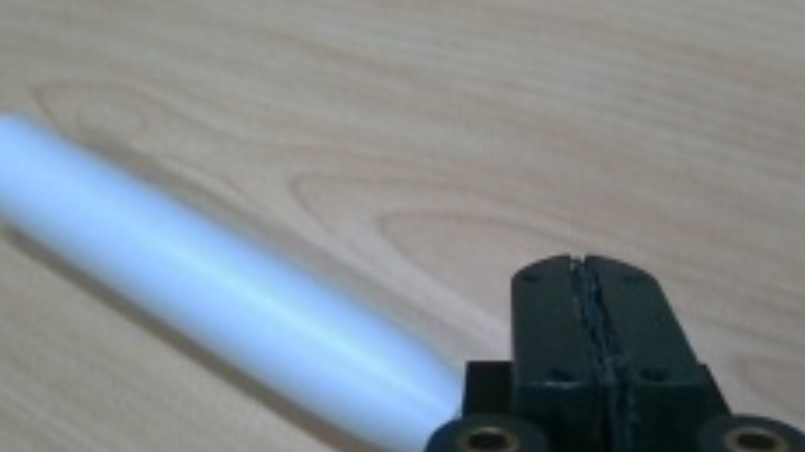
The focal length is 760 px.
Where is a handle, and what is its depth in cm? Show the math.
Pixel: (194, 278)
Opposite edges: (174, 328), (231, 232)
Size in the image = √((231 − 174)² + (328 − 232)²) = 112 px
True size ≈ 2.4 cm
Depth = focal length × true size ÷ size in the image = 760 × 2.4 ÷ 112 = 16.3 cm
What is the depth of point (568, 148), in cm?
18.9
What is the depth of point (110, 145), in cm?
21.3
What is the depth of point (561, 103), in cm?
19.7
